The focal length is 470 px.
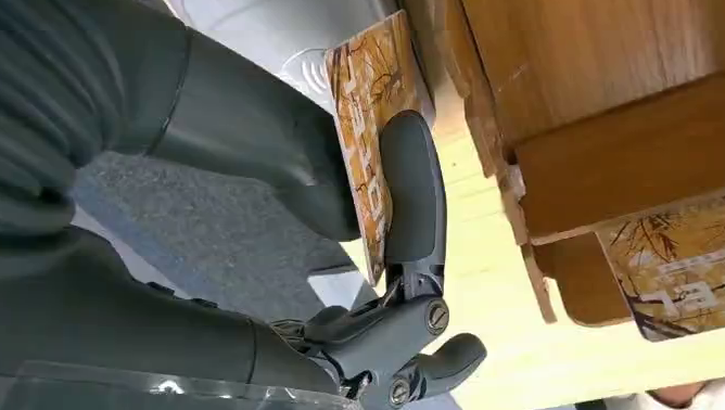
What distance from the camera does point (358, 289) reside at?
5.208 feet

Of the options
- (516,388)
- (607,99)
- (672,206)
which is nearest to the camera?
(672,206)

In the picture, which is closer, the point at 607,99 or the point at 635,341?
the point at 607,99

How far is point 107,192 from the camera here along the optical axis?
1355 mm

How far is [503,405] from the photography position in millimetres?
539

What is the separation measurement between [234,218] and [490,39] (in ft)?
4.320

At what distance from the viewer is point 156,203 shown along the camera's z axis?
1377 millimetres

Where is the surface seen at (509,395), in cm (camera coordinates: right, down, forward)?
(17.0, 22.0, 51.9)

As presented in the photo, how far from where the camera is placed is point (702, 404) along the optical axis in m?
0.709

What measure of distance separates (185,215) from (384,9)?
4.369 feet

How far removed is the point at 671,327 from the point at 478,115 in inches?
3.07

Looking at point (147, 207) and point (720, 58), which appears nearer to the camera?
point (720, 58)

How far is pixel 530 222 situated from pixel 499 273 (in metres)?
0.216

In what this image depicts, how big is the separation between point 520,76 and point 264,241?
136.5 centimetres

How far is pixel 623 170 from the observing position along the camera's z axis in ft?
0.491

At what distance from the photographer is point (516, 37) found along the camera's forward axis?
0.169 metres

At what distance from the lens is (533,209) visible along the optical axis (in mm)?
156

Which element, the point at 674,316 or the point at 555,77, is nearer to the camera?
the point at 674,316

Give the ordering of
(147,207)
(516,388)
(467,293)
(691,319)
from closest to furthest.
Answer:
(691,319)
(467,293)
(516,388)
(147,207)

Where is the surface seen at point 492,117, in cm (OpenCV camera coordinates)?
(4.7, -3.1, 16.6)

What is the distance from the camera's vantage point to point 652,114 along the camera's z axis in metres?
0.161

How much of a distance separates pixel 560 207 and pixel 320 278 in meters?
1.448

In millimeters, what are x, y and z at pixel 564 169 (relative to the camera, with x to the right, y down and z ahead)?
(72, -13, 162)
